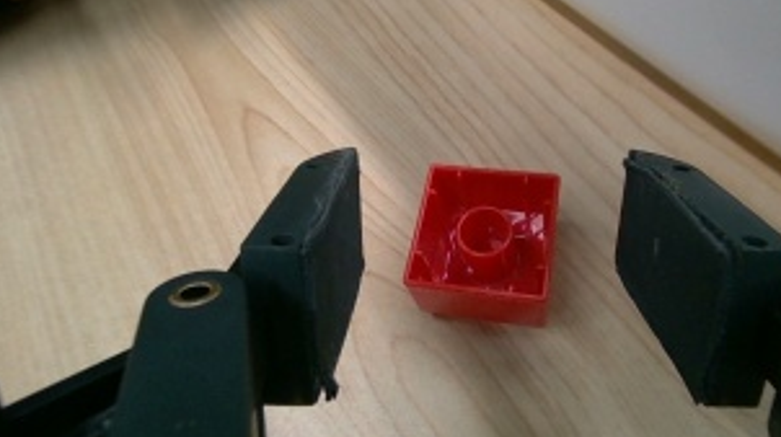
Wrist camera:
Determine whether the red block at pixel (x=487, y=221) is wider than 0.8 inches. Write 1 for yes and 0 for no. 1
